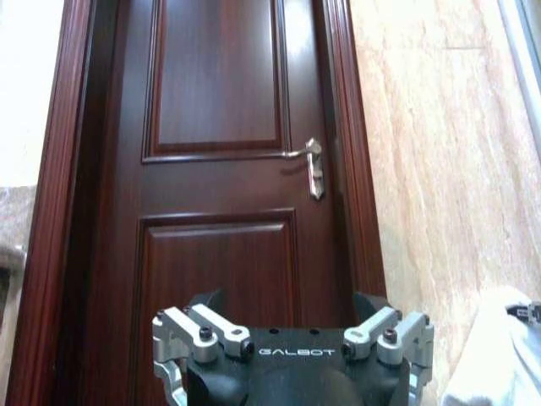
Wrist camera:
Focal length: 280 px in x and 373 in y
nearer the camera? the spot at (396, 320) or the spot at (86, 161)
The spot at (396, 320) is nearer.

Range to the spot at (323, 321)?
Approximately 0.732 metres.

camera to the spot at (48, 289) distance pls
0.599 metres from the camera.

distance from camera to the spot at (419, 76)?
Around 0.808 metres.

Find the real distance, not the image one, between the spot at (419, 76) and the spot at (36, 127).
Close to 1.078 metres.

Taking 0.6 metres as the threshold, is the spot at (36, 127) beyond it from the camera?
Yes

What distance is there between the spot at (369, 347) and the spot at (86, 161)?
It's about 0.812 metres.

